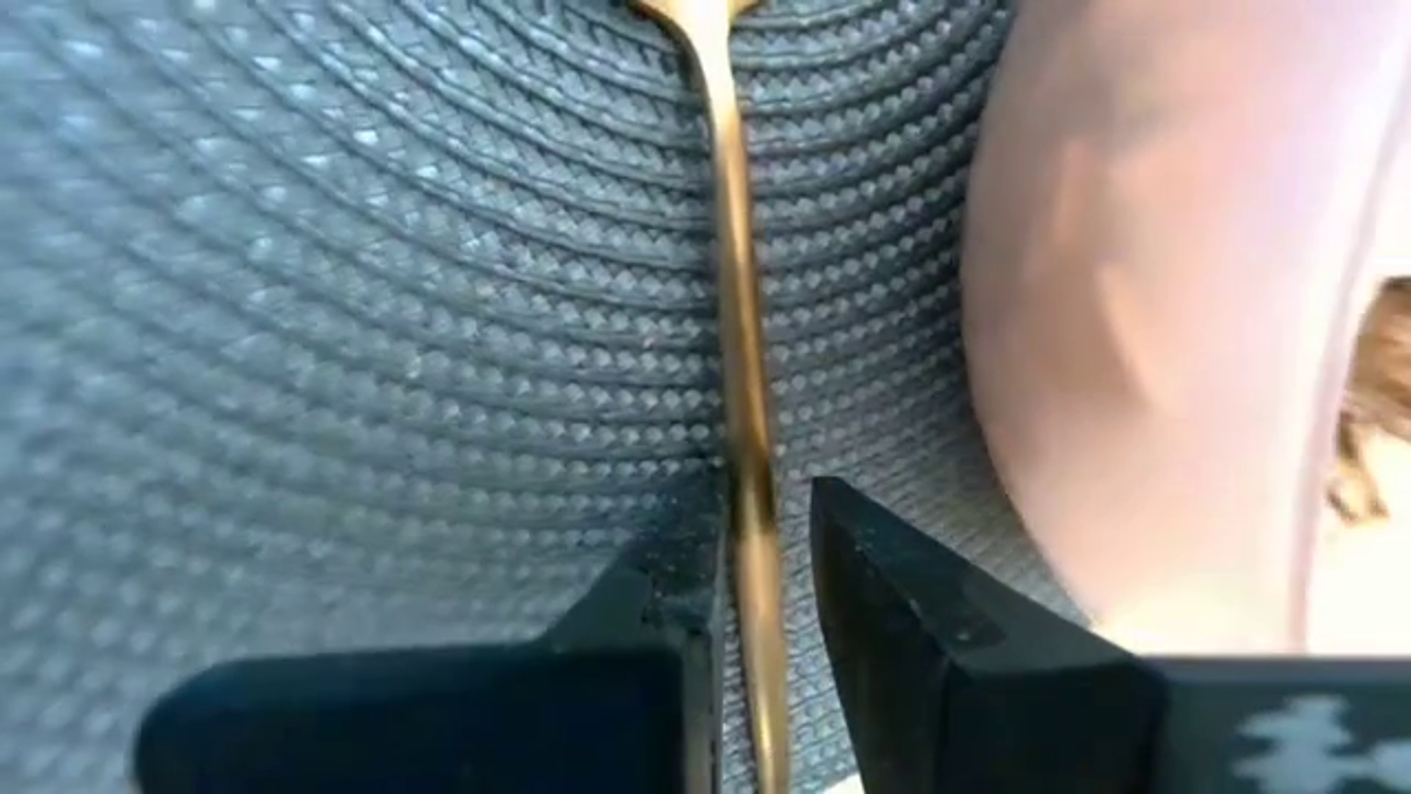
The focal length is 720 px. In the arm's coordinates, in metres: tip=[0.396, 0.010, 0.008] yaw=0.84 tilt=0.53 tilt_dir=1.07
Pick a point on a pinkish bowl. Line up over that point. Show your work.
Pinkish bowl: at (1193, 331)
Where the gripper would land: (762, 513)
Gap right in the image: about 0.034 m
Gap up in the image: about 0.031 m
Image right, in the arm's axes = (cos(yaw), sin(yaw)) = (cos(0.84), sin(0.84)) = (0.667, 0.745)
Image up, in the arm's axes = (-sin(yaw), cos(yaw)) = (-0.745, 0.667)
Move = gap right * image right + gap up * image up = 0.034 * (0.667, 0.745) + 0.031 * (-0.745, 0.667) = (0.000, 0.046) m
Goal = tip + move = (0.396, 0.010) + (0.000, 0.046) = (0.396, 0.056) m
Distance to move = sqrt(0.000^2 + 0.046^2) = 0.046 m
Already lined up (within 0.02 m)? 0.046 >= 0.02, so no
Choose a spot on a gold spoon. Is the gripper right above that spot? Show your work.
Gold spoon: at (735, 331)
Where the gripper would land: (762, 513)
Gap right in the image: about -0.004 m
Gap up in the image: about 0.029 m
Image right, in the arm's axes = (cos(yaw), sin(yaw)) = (cos(0.84), sin(0.84)) = (0.667, 0.745)
Image up, in the arm's axes = (-sin(yaw), cos(yaw)) = (-0.745, 0.667)
Move = gap right * image right + gap up * image up = -0.004 * (0.667, 0.745) + 0.029 * (-0.745, 0.667) = (-0.024, 0.016) m
Goal = tip + move = (0.396, 0.010) + (-0.024, 0.016) = (0.372, 0.026) m
Distance to move = sqrt((-0.024)^2 + 0.016^2) = 0.029 m
Lined up (within 0.02 m)? 0.029 >= 0.02, so no
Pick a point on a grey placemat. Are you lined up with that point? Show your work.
Grey placemat: at (331, 331)
Where the gripper would land: (762, 513)
Gap right in the image: about -0.056 m
Gap up in the image: about 0.032 m
Image right, in the arm's axes = (cos(yaw), sin(yaw)) = (cos(0.84), sin(0.84)) = (0.667, 0.745)
Image up, in the arm's axes = (-sin(yaw), cos(yaw)) = (-0.745, 0.667)
Move = gap right * image right + gap up * image up = -0.056 * (0.667, 0.745) + 0.032 * (-0.745, 0.667) = (-0.061, -0.020) m
Goal = tip + move = (0.396, 0.010) + (-0.061, -0.020) = (0.335, -0.010) m
Distance to move = sqrt((-0.061)^2 + (-0.020)^2) = 0.064 m
Lined up (within 0.02 m)? 0.064 >= 0.02, so no
